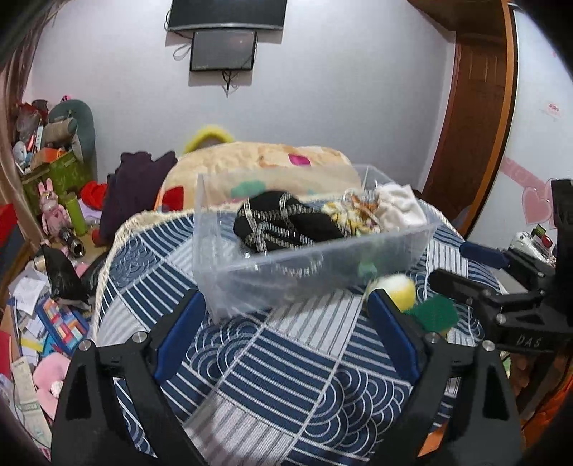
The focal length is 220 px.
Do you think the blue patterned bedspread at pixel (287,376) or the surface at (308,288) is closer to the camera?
The blue patterned bedspread at pixel (287,376).

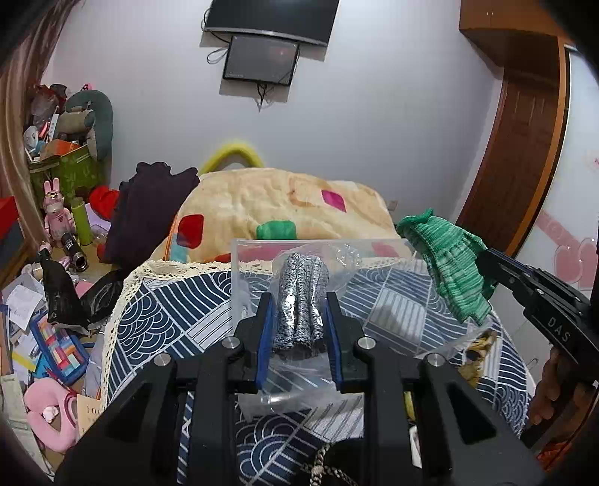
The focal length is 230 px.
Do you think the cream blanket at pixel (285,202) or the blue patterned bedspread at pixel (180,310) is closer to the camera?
The blue patterned bedspread.

